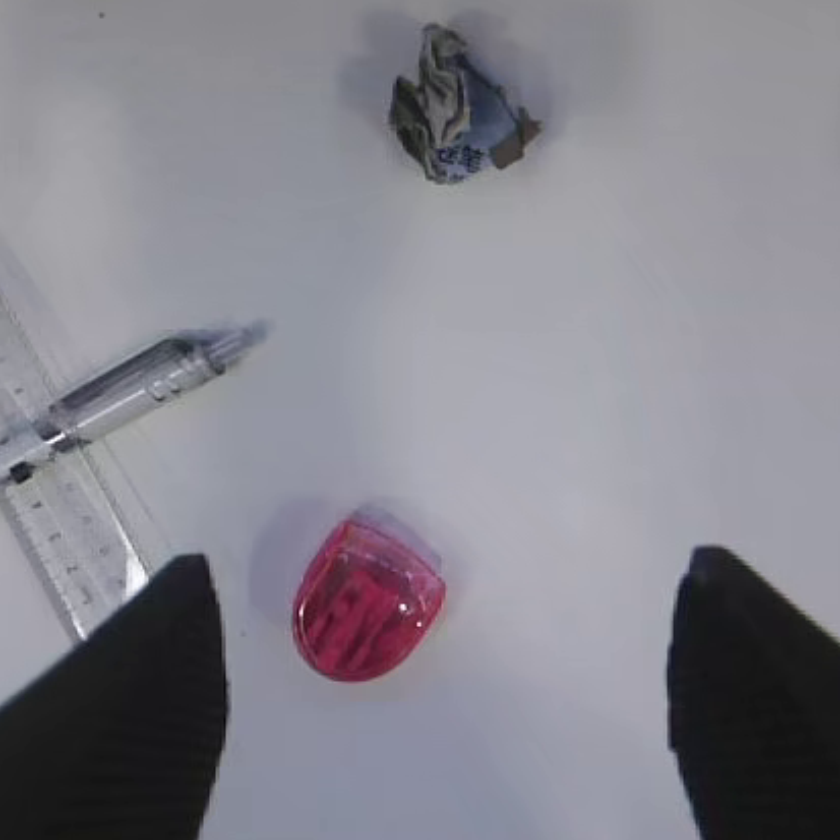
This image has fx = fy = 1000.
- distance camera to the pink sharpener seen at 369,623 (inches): 11
